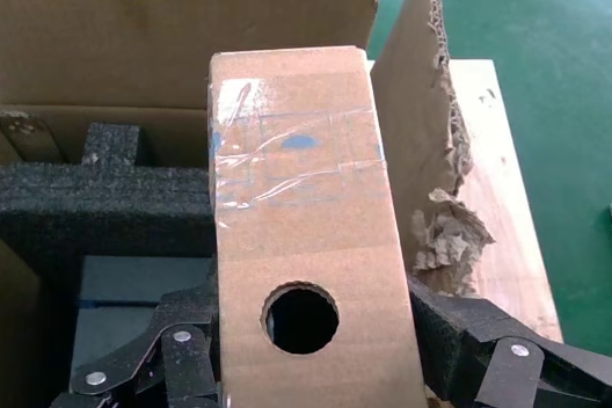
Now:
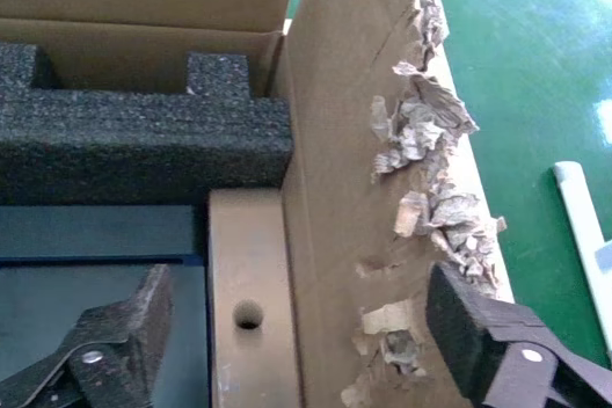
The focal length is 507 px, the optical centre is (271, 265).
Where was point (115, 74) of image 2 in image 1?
[200, 147]
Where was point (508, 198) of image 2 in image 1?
[562, 237]
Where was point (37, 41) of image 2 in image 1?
[139, 121]
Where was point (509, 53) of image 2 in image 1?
[568, 92]
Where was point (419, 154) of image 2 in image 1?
[448, 261]
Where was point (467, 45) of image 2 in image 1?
[525, 83]
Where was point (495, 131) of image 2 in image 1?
[550, 170]
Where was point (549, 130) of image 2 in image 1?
[608, 169]
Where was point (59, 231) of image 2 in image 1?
[148, 278]
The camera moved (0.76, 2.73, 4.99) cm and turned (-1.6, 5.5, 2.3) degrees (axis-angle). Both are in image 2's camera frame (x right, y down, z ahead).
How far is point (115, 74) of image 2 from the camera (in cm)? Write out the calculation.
In image 1: (200, 147)
Lens distortion: small
Corrected for the turn = (200, 147) rotated by (1.6, -5.5, -2.3) degrees = (144, 134)
Disparity in y = 134 − 74 = 60 px
Pixels from centre = 134 − 265 = -131 px
Depth = (focal length × move down − pixels from centre × move ahead) / disparity = (507 × 2.73 − (-131) × 4.99) / 60 = (1384.11 − (-653.69)) / 60 = 2037.8 / 60 = 34.0 cm
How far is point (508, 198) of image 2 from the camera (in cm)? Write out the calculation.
In image 1: (562, 237)
Lens distortion: small
Corrected for the turn = (562, 237) rotated by (1.6, -5.5, -2.3) degrees = (500, 214)
Disparity in y = 214 − 198 = 16 px
Pixels from centre = 214 − 265 = -51 px
Depth = (focal length × move down − pixels from centre × move ahead) / disparity = (507 × 2.73 − (-51) × 4.99) / 16 = (1384.11 − (-254.49)) / 16 = 1638.6 / 16 = 102.4 cm
